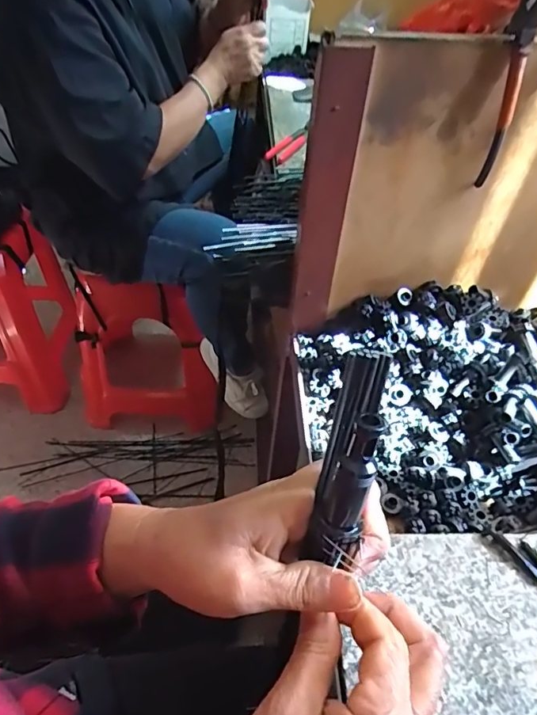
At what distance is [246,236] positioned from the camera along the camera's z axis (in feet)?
2.012

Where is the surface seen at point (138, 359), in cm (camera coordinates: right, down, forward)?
(-46.4, 0.9, 171.0)

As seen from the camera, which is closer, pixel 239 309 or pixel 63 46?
pixel 63 46

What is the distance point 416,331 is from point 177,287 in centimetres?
72.2

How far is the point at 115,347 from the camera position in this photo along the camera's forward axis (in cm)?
171.9

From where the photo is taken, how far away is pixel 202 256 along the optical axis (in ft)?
2.853

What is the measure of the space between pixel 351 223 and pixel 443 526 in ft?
0.917

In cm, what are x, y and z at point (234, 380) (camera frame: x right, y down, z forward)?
(-8.6, 5.8, 121.0)

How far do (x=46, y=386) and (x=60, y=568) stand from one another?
130.6 cm

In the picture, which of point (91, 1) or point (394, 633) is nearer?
point (394, 633)

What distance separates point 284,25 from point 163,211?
79.3 cm

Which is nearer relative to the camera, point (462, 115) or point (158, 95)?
point (462, 115)

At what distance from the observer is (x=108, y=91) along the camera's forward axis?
0.791 meters

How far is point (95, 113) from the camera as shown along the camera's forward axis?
806mm

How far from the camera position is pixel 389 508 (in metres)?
0.415

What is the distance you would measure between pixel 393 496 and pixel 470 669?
135 mm

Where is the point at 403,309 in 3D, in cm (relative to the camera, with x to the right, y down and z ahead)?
(13.8, -4.9, 51.7)

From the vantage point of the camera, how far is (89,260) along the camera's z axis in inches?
41.90

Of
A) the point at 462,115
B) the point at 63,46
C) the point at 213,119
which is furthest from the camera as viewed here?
the point at 213,119

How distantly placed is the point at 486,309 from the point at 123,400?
3.607 feet

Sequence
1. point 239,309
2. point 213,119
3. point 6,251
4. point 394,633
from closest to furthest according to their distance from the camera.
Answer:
point 394,633 < point 239,309 < point 6,251 < point 213,119

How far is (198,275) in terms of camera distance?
0.929 meters

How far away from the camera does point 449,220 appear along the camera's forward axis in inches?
18.84
